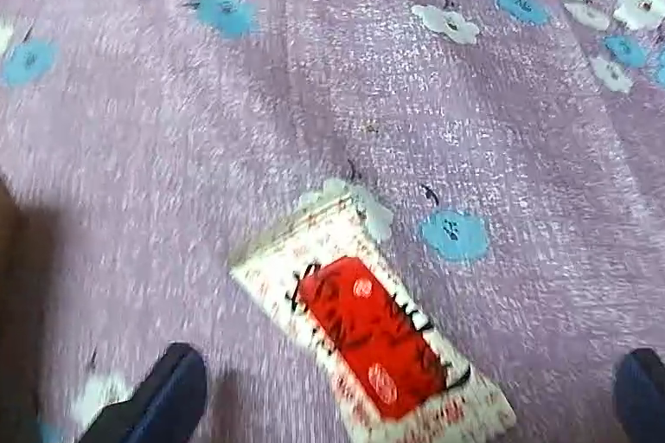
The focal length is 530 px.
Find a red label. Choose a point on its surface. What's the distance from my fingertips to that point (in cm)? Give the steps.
Where the fingertips would meet: pixel (409, 352), depth ≈ 13.1 cm
Red label: pixel (375, 331), depth ≈ 12.1 cm
Ahead = object depth - fingertip depth = 12.1 - 13.1 = -1.0 cm
Right of the fingertips ≈ -0.8 cm
Down from the fingertips ≈ -0.7 cm
Total distance = √(ahead² + right² + down²) = √((-1.0)² + (-0.8)² + (-0.7)²) = 1.5 cm
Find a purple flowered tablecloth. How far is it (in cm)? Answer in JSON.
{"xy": [382, 54], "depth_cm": 18.3}
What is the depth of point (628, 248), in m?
0.166
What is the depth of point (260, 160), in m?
0.154
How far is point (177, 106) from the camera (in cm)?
15.8
